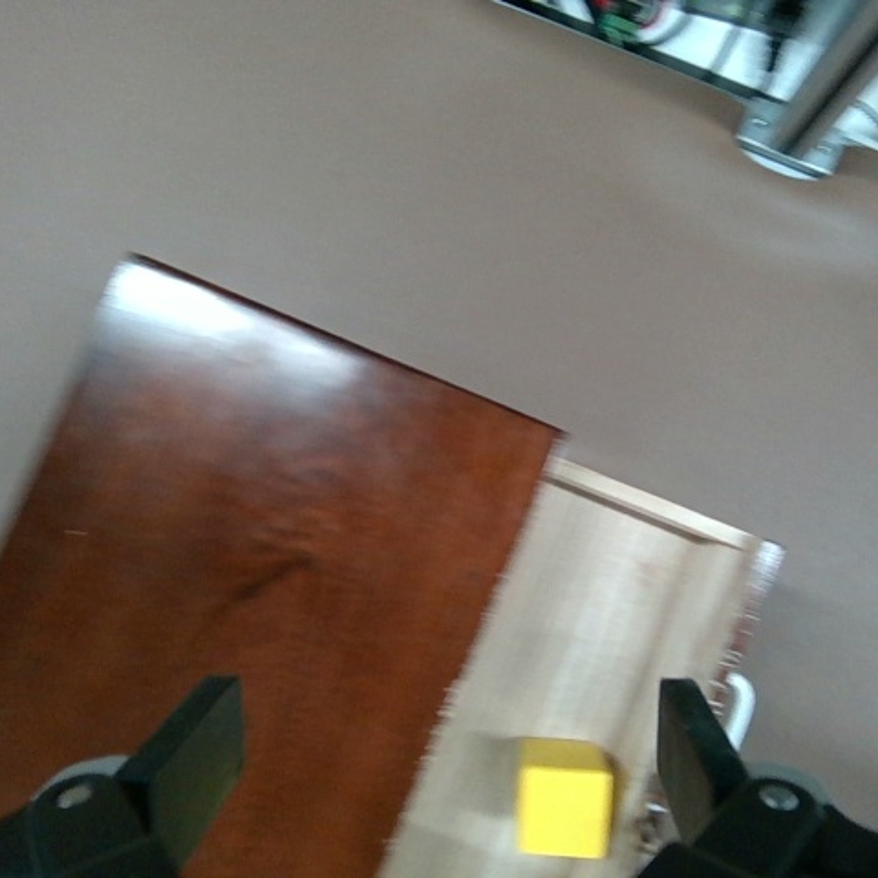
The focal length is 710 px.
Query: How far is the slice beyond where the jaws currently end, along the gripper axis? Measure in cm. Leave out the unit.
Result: no slice visible
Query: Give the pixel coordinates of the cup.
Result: not visible
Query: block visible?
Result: yes
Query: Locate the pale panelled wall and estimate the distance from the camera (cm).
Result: pale panelled wall not found
